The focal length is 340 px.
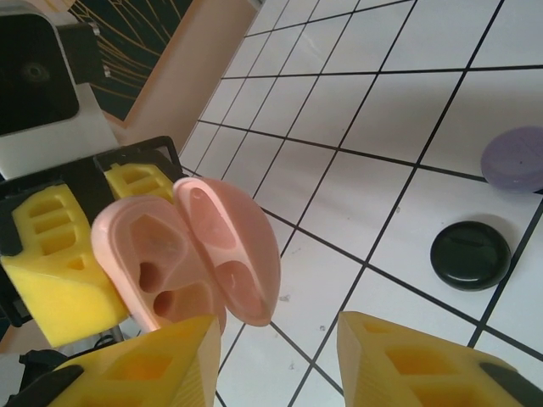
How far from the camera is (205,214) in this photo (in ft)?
0.321

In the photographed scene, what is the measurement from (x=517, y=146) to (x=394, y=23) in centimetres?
24.3

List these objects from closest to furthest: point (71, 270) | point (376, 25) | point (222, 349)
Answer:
point (71, 270)
point (222, 349)
point (376, 25)

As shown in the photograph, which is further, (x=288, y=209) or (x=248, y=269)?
(x=288, y=209)

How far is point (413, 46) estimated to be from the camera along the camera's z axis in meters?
0.360

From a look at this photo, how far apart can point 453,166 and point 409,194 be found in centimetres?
4.2

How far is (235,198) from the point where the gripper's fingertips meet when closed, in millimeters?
39

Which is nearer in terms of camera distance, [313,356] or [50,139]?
[50,139]

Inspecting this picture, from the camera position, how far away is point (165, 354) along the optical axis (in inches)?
2.75

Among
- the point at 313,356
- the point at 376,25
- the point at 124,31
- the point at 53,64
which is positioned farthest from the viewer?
the point at 124,31

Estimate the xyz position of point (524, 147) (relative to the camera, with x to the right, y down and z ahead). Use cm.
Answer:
(17.3, -4.1, 22.6)

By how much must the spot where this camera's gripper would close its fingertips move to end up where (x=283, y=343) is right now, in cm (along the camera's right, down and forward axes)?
(1.0, 9.9, 23.4)

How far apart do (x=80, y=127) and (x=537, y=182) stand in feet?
0.890

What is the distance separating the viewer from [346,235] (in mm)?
326

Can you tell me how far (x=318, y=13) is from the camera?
52.6 cm

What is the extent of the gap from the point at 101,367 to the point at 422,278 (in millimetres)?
248

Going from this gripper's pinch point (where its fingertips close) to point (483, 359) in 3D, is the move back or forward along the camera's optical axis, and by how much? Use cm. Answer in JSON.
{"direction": "back", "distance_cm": 2.9}

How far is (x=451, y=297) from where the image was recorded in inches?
9.46

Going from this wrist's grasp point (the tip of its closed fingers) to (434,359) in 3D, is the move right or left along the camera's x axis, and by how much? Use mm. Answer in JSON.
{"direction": "right", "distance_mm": 32}

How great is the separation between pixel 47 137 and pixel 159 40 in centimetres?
62.7

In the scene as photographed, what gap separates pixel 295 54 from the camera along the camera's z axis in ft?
1.722

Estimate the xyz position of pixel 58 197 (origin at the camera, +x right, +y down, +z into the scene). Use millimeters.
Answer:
(-79, -3, 124)

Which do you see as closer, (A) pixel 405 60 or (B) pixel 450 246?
(B) pixel 450 246

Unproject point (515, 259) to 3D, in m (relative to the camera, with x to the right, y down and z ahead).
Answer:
(0.164, 0.035, 0.223)

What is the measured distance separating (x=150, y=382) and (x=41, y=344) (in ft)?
2.801

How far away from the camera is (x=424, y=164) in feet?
0.974

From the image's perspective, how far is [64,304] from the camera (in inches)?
3.78
